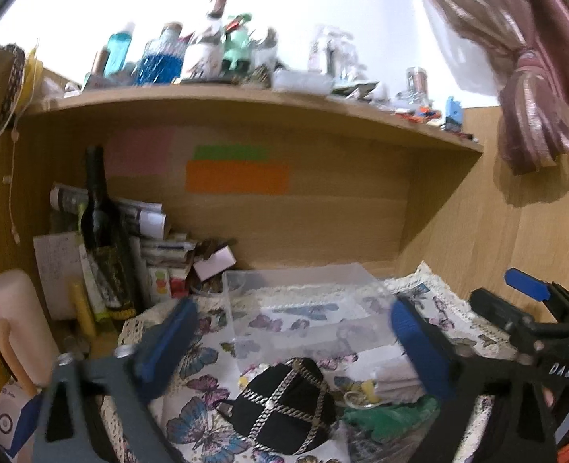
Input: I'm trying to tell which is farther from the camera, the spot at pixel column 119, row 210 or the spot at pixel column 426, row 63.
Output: The spot at pixel column 426, row 63 is further.
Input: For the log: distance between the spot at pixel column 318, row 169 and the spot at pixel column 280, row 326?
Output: Approximately 31.6 cm.
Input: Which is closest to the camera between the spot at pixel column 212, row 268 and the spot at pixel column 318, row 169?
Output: Looks like the spot at pixel column 212, row 268.
